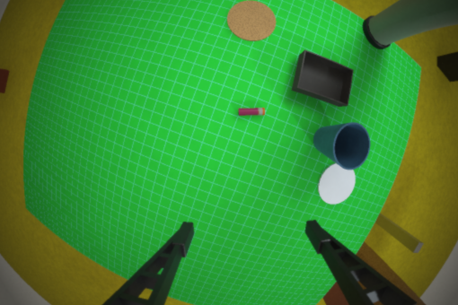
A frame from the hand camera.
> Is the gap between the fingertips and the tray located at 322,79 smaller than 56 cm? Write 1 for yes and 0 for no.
1
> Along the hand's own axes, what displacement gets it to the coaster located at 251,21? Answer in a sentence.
I can touch the coaster located at 251,21 with my fingertips by moving 2.2 cm right, 28.2 cm up and 26.0 cm forward.
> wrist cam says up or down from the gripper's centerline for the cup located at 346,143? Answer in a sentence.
Pointing the TCP at the cup located at 346,143 means moving it in the image up.
